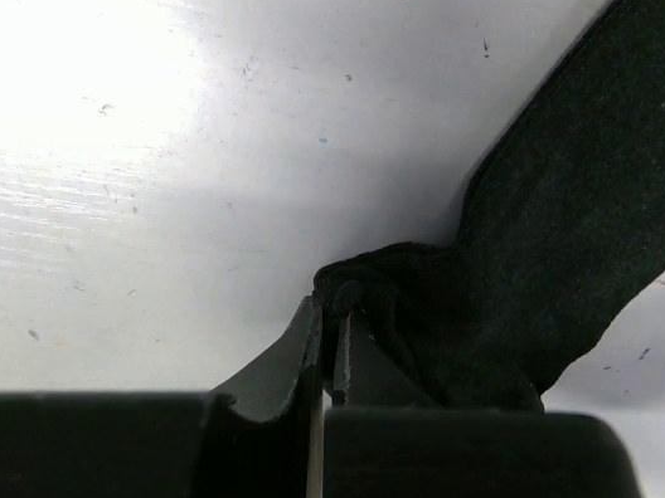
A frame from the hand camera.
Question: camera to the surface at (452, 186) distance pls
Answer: 14.2 centimeters.

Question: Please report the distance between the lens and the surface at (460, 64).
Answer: 12.3 centimeters.

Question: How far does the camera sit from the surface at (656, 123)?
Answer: 13.2 centimeters.

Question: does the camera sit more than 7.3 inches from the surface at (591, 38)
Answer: No.

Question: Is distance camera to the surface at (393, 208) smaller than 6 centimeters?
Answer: No.

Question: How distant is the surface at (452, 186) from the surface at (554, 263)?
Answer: 4.5 centimeters.

